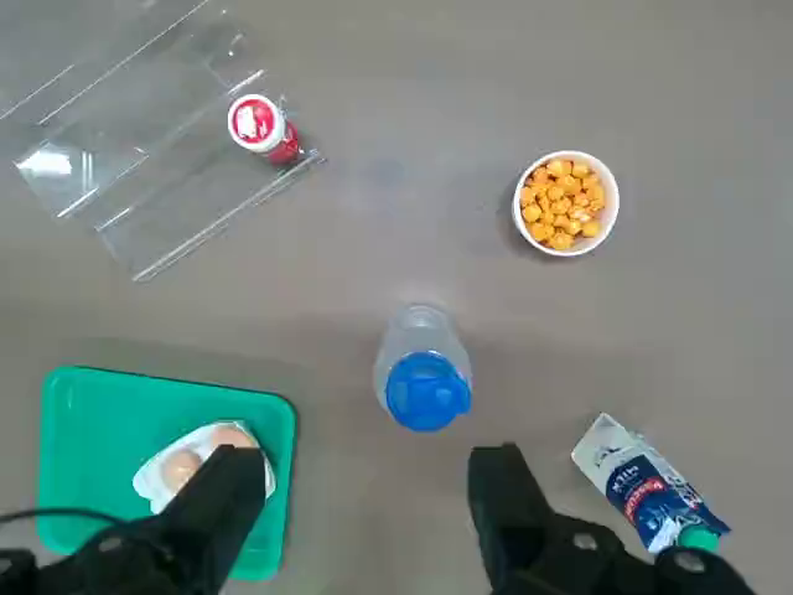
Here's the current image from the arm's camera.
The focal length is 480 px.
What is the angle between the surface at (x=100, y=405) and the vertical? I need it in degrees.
83

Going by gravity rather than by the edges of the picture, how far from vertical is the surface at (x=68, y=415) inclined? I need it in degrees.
63

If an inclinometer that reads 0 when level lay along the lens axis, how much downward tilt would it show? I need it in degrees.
83

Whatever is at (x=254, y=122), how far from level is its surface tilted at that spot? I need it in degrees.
0

